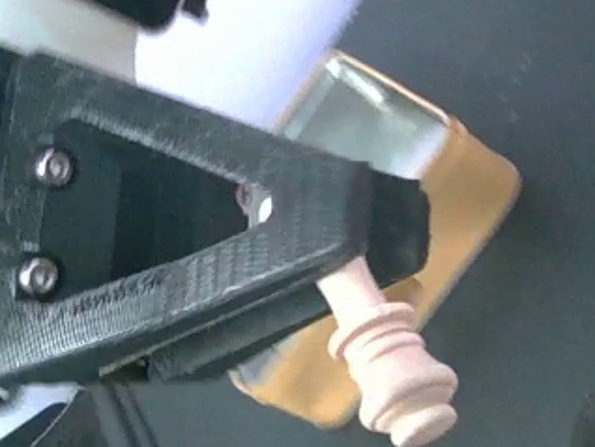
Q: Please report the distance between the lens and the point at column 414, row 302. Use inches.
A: approx. 15.2 inches
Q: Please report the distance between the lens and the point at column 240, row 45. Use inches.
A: approx. 27.6 inches
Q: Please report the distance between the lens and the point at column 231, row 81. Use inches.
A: approx. 27.8 inches
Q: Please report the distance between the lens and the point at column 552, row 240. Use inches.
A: approx. 13.7 inches
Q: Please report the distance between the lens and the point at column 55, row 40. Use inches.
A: approx. 6.9 inches
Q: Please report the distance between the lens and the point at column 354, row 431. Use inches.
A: approx. 15.6 inches
